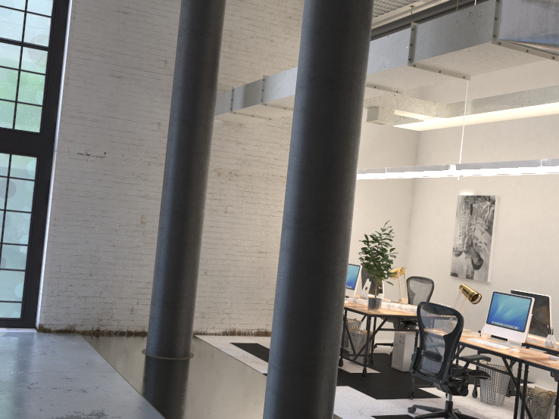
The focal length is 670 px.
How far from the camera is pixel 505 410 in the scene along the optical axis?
22.6 feet

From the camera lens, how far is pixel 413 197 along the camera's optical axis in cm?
1089

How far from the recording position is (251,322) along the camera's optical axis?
964 centimetres

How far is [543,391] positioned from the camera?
6.15m

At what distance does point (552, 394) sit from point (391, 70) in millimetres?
3196

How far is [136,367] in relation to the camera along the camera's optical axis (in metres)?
6.98

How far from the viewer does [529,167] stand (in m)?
6.84

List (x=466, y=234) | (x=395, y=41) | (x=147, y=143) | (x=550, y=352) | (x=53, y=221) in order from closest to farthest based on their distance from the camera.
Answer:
(x=395, y=41)
(x=550, y=352)
(x=53, y=221)
(x=147, y=143)
(x=466, y=234)

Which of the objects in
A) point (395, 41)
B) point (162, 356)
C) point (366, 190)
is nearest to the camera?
point (395, 41)

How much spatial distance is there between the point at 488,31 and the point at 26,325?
6.60 metres

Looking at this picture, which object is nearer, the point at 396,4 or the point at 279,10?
the point at 396,4

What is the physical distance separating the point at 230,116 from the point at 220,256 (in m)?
1.97

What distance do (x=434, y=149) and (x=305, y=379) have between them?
21.3 ft

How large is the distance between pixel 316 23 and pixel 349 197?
131cm

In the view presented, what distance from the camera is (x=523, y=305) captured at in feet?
20.6

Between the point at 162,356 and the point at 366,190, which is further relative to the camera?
the point at 366,190

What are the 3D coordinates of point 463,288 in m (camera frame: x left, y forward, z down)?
(-1.83, 6.79, 0.79)

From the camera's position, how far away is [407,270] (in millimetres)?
10828

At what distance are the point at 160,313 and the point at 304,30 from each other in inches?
154

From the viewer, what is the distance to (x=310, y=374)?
486 cm

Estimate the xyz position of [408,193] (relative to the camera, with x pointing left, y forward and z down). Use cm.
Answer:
(-206, 1087, -26)

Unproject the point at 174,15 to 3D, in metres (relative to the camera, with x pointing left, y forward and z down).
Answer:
(1.41, 8.98, -2.61)

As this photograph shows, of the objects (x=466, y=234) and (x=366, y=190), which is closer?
(x=466, y=234)
